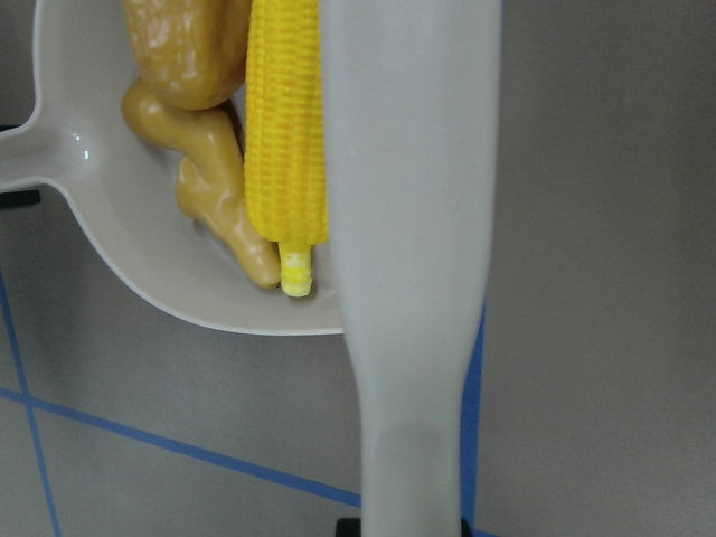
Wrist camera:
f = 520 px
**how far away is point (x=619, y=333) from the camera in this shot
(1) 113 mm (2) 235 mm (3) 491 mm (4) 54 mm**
(2)

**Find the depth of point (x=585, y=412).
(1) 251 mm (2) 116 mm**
(1)

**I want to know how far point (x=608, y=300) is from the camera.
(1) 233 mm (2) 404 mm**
(1)

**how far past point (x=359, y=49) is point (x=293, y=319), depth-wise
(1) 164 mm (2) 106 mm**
(1)

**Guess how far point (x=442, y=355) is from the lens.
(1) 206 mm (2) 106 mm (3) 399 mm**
(2)

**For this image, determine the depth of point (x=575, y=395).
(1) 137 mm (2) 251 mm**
(2)

